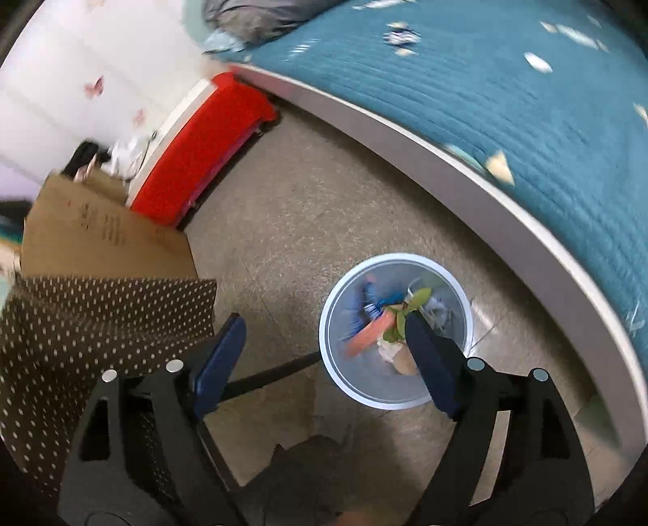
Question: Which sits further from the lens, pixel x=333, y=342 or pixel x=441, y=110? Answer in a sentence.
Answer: Pixel x=333, y=342 is the farther one.

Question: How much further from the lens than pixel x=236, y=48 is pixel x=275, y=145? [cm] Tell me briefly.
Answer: 35.4 cm.

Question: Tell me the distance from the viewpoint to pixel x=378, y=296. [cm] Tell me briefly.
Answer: Estimated at 52.7 cm.

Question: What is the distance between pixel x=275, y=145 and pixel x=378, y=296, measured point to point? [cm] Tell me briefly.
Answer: Straight line: 84.0 cm.

